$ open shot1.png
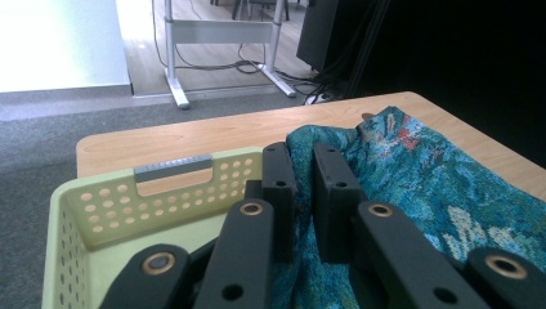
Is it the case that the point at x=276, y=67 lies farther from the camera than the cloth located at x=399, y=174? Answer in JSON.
{"estimate": true}
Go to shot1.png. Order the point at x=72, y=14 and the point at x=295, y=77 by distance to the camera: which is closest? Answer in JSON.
{"estimate": "point at x=72, y=14"}
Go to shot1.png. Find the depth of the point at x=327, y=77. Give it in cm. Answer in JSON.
{"estimate_cm": 203}
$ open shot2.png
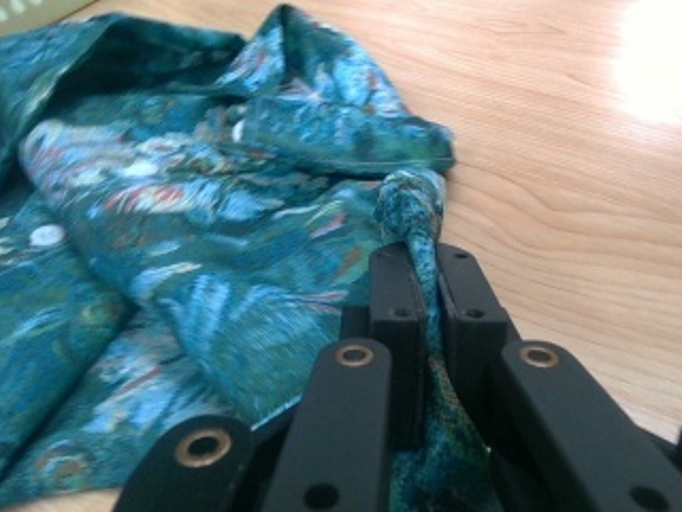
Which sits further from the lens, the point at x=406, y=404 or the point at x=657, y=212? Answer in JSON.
{"estimate": "point at x=657, y=212"}
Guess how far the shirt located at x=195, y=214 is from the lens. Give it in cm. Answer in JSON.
{"estimate_cm": 20}
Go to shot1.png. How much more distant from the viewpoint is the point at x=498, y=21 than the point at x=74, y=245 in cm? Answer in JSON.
{"estimate_cm": 85}
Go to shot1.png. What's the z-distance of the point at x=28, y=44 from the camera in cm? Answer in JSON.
{"estimate_cm": 129}
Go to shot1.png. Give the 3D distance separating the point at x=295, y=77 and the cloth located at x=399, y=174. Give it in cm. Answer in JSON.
{"estimate_cm": 219}
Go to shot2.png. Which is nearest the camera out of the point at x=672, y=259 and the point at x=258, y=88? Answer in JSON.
{"estimate": "point at x=672, y=259"}
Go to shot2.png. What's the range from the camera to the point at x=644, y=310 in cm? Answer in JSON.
{"estimate_cm": 16}
